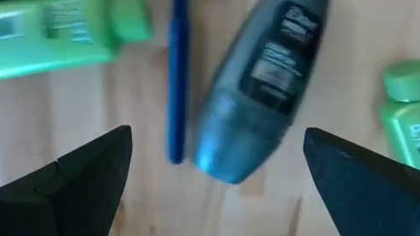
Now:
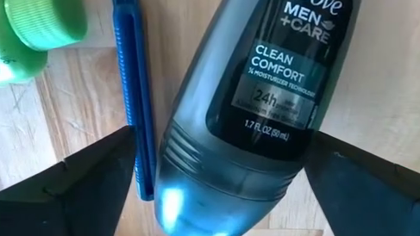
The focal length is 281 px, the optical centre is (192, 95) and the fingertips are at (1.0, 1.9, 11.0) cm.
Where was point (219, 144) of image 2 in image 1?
[245, 98]
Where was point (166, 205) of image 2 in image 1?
[204, 147]
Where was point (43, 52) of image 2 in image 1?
[123, 44]
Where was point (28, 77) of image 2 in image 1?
[113, 60]
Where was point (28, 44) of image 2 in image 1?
[120, 36]
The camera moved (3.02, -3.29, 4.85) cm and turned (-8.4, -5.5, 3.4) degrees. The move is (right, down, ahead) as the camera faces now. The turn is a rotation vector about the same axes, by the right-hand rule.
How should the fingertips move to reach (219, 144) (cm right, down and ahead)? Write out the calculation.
In image 1: (245, 98)
Lens distortion: small
With the camera's turn undone = (245, 98) rotated by (8.4, 5.5, -3.4) degrees = (273, 52)
Shift in y = 52 - 144 = -92 px
Pixels from centre = 52 - 95 = -43 px
Depth = (focal length * move down - pixels from centre * move ahead) / shift = (281 * (-3.29) - (-43) * 4.85) / (-92) = (-924.49 - (-208.55)) / (-92) = -715.94 / (-92) = 7.8 cm
Right of the camera = (x - centre x) * depth / focal length = (219 - 192) * 7.8 / 281 = 0.7 cm
Down from the camera = (y - centre y) * depth / focal length = (144 - 95) * 7.8 / 281 = 1.4 cm
Offset = (right, down, depth) - fingertips = (0.7, 1.4, 7.8) - (1.0, 1.9, 11.0) = (-0.3, -0.5, -3.2) cm
Between the fingers? maybe
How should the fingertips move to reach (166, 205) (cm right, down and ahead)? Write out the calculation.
In image 1: (204, 147)
Lens distortion: small
With the camera's turn undone = (204, 147) rotated by (8.4, 5.5, -3.4) degrees = (233, 104)
Shift in y = 104 - 205 = -101 px
Pixels from centre = 104 - 95 = 9 px
Depth = (focal length * move down - pixels from centre * move ahead) / shift = (281 * (-3.29) - 9 * 4.85) / (-101) = (-924.49 - 43.65) / (-101) = -968.14 / (-101) = 9.6 cm
Right of the camera = (x - centre x) * depth / focal length = (166 - 192) * 9.6 / 281 = -0.9 cm
Down from the camera = (y - centre y) * depth / focal length = (205 - 95) * 9.6 / 281 = 3.8 cm
Offset = (right, down, depth) - fingertips = (-0.9, 3.8, 9.6) - (1.0, 1.9, 11.0) = (-1.9, 1.9, -1.4) cm
Between the fingers? maybe
